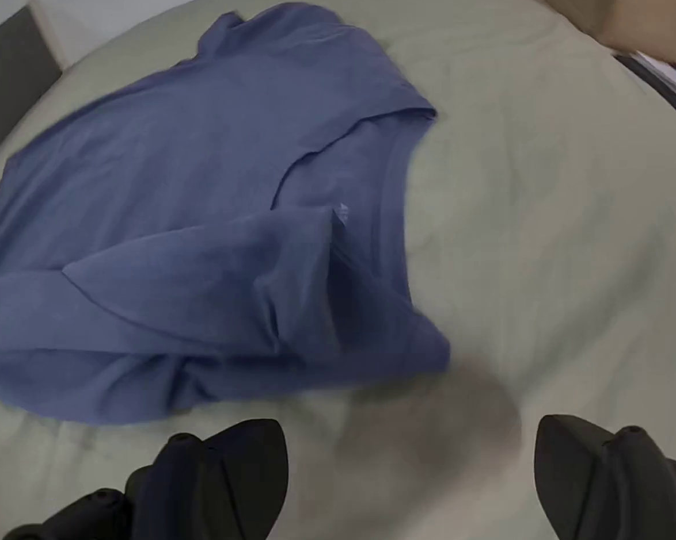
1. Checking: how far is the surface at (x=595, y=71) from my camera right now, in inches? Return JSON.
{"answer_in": 9.0}
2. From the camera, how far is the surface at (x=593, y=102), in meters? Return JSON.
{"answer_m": 0.200}
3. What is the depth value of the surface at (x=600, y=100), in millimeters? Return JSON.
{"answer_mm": 201}
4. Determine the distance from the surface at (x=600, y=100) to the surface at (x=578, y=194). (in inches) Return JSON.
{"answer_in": 5.7}
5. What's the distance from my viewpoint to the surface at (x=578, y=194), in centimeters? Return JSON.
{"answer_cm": 15.6}
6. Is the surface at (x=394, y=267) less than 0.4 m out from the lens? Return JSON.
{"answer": true}
